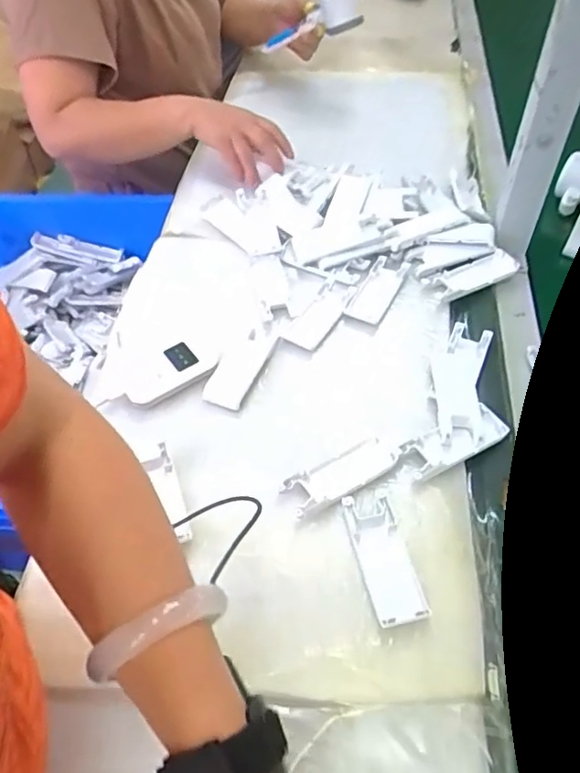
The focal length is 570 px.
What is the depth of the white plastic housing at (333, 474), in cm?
50.4
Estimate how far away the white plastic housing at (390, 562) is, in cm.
45.6
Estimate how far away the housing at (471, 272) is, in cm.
67.1
